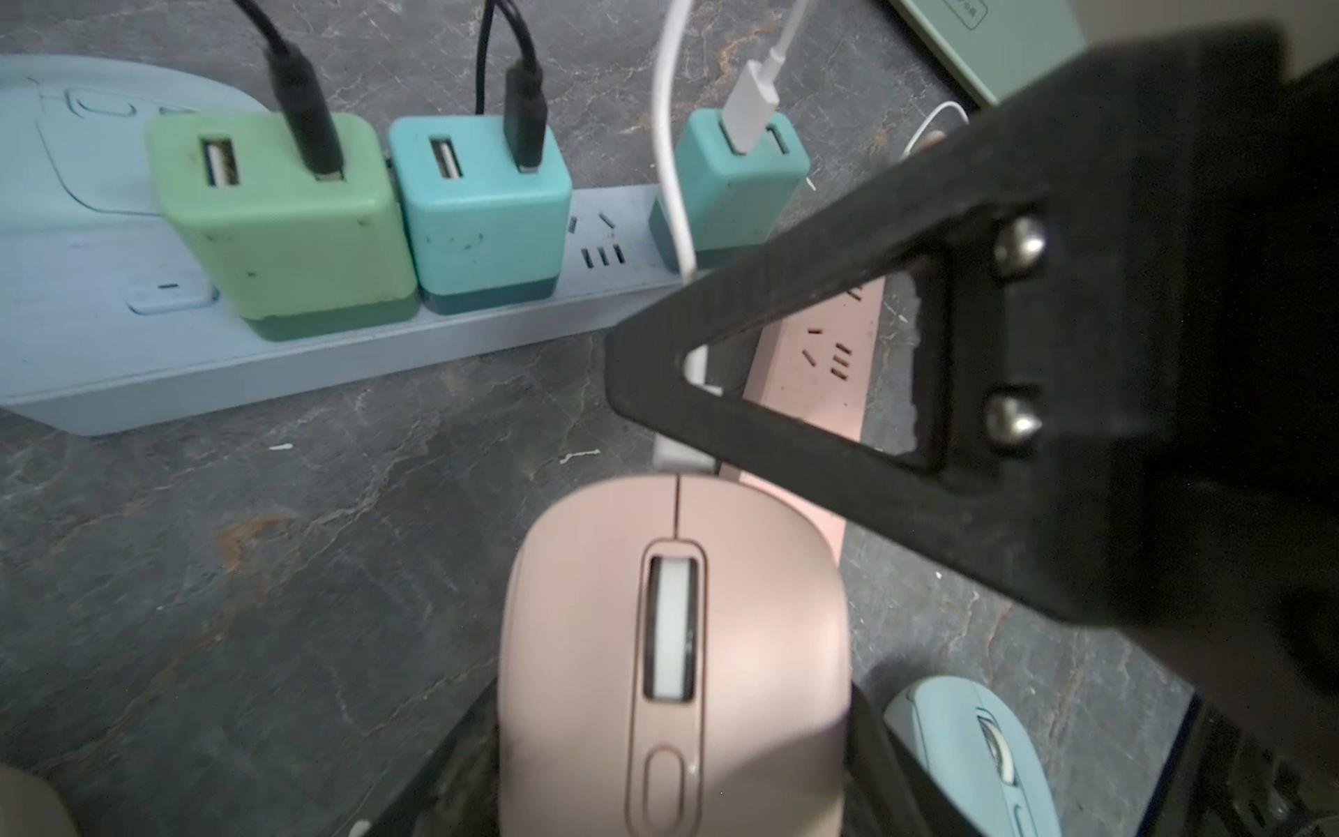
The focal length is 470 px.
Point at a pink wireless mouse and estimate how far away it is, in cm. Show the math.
Location: (676, 660)
Opposite edges: (501, 655), (848, 655)
Span in the image = 848 - 501 = 347 px
Actual span ~ 5.7 cm
Distance from the camera = focal length * actual span / span in the image = 470 * 5.7 / 347 = 7.7 cm
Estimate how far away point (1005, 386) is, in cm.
6.4
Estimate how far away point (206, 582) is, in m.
0.13
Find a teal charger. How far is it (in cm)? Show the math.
Location: (485, 213)
Opposite edges: (405, 219), (572, 191)
Span in the image = sqrt((572 - 405)**2 + (219 - 191)**2) = 169 px
Actual span ~ 4.0 cm
Distance from the camera = focal length * actual span / span in the image = 470 * 4.0 / 169 = 11.1 cm
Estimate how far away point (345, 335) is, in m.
0.13
